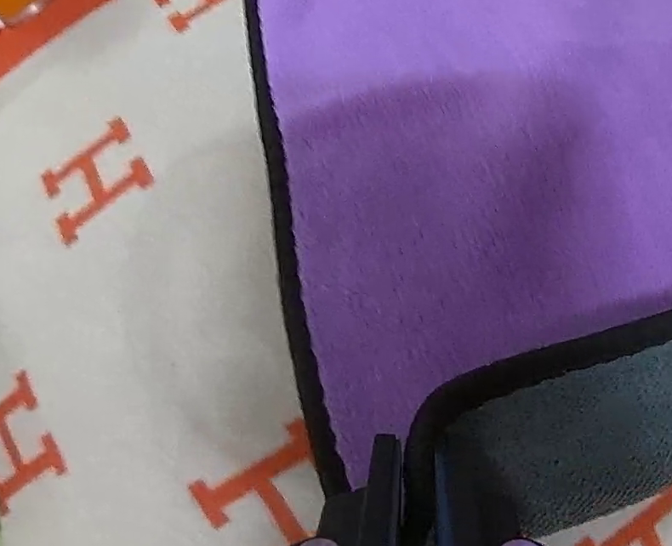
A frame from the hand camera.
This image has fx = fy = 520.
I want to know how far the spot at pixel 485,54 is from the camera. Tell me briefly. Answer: 7.0 inches from the camera.
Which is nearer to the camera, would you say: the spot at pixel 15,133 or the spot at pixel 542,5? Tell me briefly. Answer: The spot at pixel 542,5 is the nearer one.
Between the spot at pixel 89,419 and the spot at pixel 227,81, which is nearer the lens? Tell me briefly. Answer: The spot at pixel 89,419 is the nearer one.
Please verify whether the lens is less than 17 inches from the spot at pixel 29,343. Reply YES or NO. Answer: YES
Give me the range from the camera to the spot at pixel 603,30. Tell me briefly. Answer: The camera is 6.9 inches from the spot at pixel 603,30.
